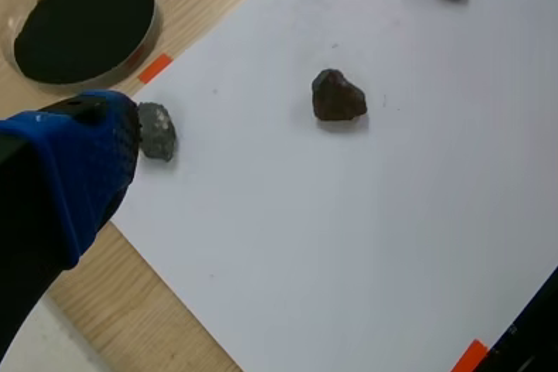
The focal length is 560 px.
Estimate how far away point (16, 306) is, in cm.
7.9
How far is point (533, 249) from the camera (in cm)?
25.0
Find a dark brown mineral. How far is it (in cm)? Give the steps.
Location: (339, 99)
Edges: (312, 95), (363, 95)
Size in the image = 363 - 312 = 51 px
True size ≈ 2.5 cm
Depth = focal length * true size / size in the image = 560 * 2.5 / 51 = 27.5 cm
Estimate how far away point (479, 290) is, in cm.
24.4
